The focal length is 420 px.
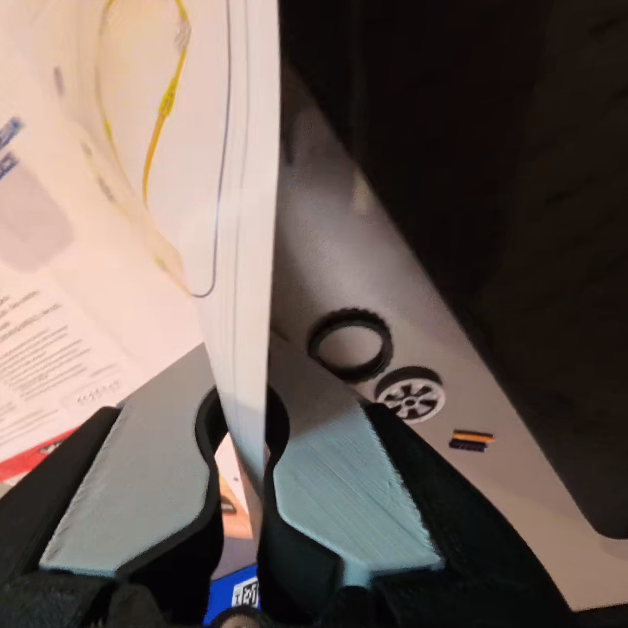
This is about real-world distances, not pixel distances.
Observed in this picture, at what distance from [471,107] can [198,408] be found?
131mm

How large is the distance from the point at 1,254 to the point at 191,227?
0.116m

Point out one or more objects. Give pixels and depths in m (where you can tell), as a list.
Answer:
- grey table (388,262): 0.207 m
- grey spoked wheel (408,395): 0.250 m
- large folded instruction sheet (75,144): 0.167 m
- black tyre ring (351,349)

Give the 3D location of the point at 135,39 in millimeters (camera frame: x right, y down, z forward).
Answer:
(-60, -88, 143)

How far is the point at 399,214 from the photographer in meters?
0.184

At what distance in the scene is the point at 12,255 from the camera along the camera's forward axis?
18.9 centimetres

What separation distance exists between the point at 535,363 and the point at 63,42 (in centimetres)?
23.9

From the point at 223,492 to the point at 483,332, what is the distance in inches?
8.70

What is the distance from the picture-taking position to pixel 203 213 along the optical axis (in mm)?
144

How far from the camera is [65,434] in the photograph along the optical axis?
0.255 meters

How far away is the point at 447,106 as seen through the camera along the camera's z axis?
155 mm

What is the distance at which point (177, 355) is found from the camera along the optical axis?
0.229 meters

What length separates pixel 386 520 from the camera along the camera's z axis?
68 mm

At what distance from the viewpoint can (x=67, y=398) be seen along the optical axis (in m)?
0.236

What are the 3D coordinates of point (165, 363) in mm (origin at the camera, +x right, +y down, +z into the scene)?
(-88, 31, 233)
